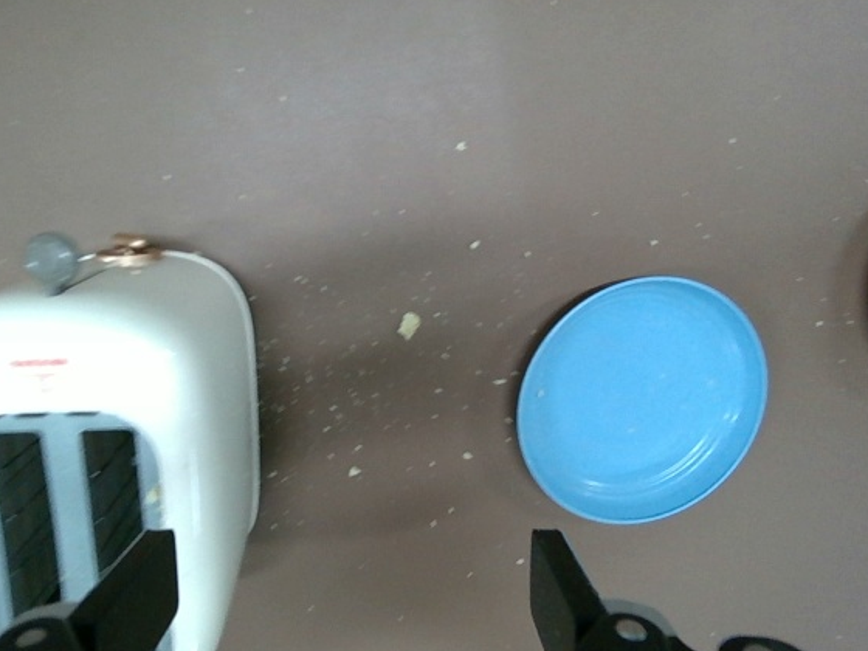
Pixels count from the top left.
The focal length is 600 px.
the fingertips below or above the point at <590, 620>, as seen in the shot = above
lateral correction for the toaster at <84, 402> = left
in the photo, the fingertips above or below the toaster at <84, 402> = below
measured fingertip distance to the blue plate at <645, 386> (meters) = 0.37
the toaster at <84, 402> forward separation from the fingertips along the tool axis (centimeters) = 10
